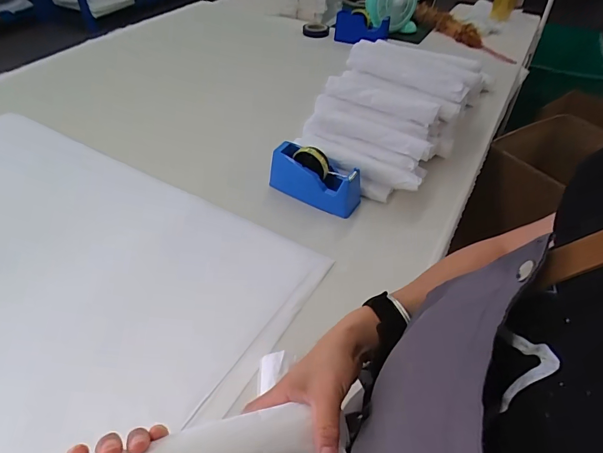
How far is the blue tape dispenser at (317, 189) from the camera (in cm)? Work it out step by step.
Edges: (271, 161), (361, 198)
True size ≈ 22.3 cm
Size in pixels = √((361 − 271)² + (198 − 161)²) = 97 px
Focal length ≈ 390 px
Distance from the camera = focal length × true size ÷ size in pixels = 390 × 22.3 ÷ 97 = 89.7 cm
